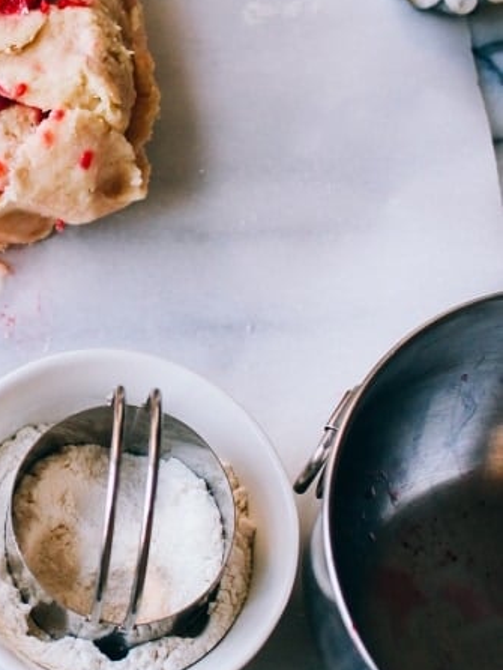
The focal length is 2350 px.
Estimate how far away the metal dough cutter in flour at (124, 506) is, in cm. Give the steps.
Opposite edges: (117, 387), (117, 660)
Actual size ≈ 7.4 cm
Apparent size = 660 - 387 = 273 px
Depth = focal length × actual size / apparent size = 2350 × 7.4 / 273 = 63.7 cm
